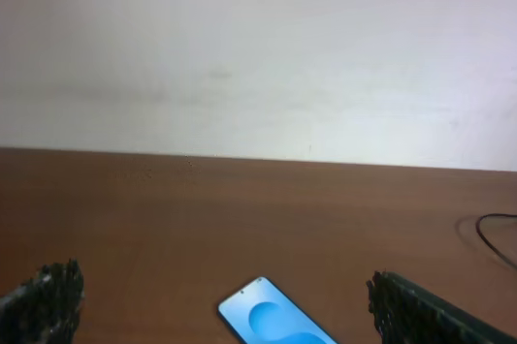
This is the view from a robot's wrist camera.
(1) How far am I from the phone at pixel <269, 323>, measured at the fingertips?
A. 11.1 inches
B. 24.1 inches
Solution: A
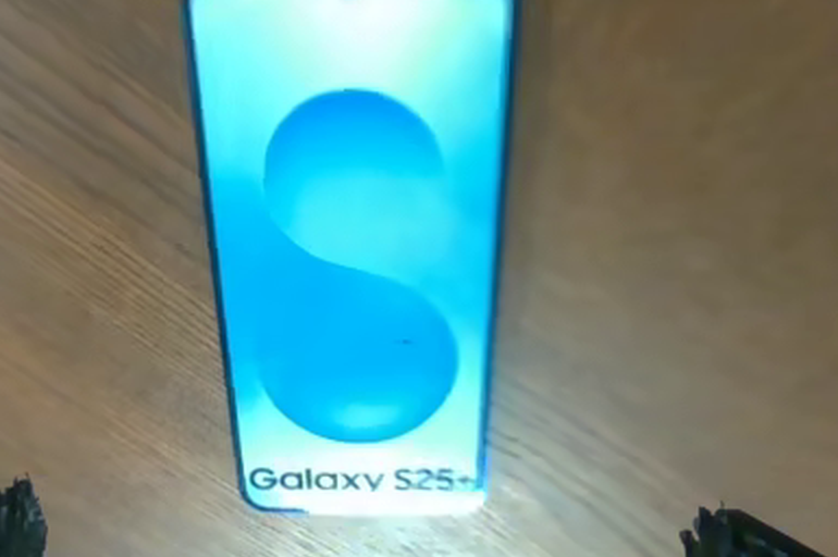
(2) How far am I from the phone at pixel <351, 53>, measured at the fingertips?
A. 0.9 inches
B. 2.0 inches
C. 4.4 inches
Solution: C
